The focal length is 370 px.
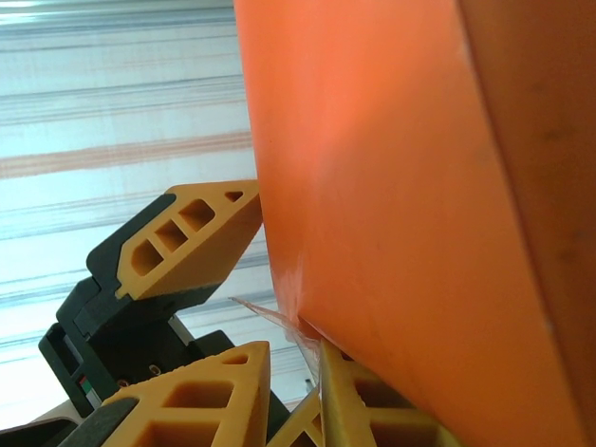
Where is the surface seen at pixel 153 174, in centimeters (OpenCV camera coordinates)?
(-26.0, -8.9, 66.8)

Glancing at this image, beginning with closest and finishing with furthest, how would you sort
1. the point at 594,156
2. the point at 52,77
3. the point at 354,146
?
the point at 594,156 < the point at 354,146 < the point at 52,77

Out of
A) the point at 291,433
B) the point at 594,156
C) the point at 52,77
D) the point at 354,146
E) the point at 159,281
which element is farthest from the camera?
the point at 52,77

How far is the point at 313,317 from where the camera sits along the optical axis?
95 mm

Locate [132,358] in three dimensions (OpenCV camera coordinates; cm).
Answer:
(-5.9, 4.8, 13.3)

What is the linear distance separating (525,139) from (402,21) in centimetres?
2.1

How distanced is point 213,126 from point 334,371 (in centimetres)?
66.3

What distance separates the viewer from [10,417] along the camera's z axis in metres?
0.644

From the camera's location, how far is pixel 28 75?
24.50 inches

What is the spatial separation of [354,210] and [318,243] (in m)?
0.020

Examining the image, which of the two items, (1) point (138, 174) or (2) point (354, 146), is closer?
(2) point (354, 146)

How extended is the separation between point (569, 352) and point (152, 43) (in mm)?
759

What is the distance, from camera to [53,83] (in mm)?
630

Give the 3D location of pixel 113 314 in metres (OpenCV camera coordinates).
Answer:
(-0.062, 0.031, 0.125)

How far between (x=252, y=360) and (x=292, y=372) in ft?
2.306

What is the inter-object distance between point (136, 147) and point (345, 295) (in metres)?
0.673

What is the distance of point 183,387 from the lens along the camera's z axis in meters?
0.070

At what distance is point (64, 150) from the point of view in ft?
2.093

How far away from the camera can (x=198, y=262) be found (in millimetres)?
138

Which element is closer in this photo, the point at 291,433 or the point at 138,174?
the point at 291,433

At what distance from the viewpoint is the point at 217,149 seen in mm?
686

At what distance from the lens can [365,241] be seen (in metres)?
0.064
